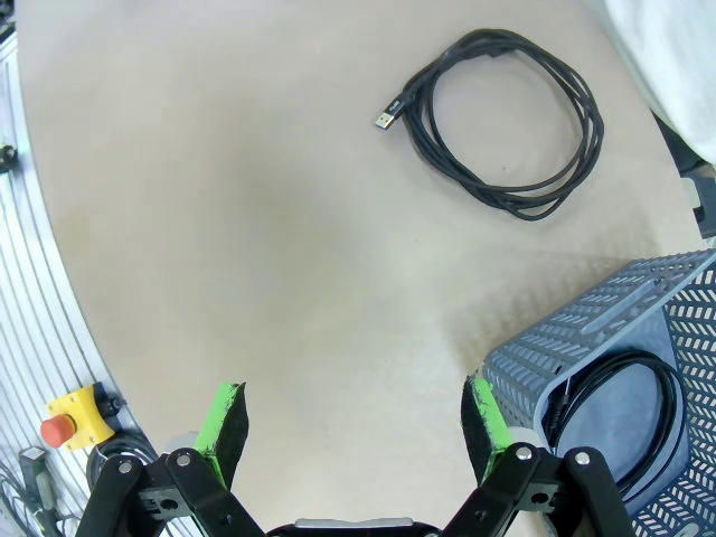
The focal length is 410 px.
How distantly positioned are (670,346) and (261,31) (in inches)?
19.72

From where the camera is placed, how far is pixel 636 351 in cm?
31.8

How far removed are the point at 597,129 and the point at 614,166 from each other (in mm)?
49

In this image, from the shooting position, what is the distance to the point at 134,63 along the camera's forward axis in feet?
1.011

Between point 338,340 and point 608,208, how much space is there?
0.892 ft

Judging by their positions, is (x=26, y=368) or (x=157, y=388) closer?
(x=157, y=388)

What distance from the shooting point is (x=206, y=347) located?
1.042 feet

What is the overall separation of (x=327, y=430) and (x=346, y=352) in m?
0.069

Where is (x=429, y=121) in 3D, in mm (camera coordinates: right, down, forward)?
(59, -128, 313)

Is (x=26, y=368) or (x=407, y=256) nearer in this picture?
(x=407, y=256)

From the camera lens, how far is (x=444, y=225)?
31.9 cm

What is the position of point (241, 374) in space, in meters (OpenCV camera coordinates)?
(-0.097, 0.080, 0.319)

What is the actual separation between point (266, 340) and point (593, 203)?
1.021ft

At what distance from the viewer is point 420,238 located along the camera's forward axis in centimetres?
31.9

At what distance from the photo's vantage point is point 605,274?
323mm

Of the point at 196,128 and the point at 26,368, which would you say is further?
the point at 26,368

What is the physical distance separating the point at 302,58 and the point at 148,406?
1.102ft

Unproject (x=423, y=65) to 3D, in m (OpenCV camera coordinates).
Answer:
(0.057, -0.183, 0.314)

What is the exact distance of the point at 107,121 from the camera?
0.309 m

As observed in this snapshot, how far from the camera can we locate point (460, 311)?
0.321 m

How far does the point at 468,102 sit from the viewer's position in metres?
0.316
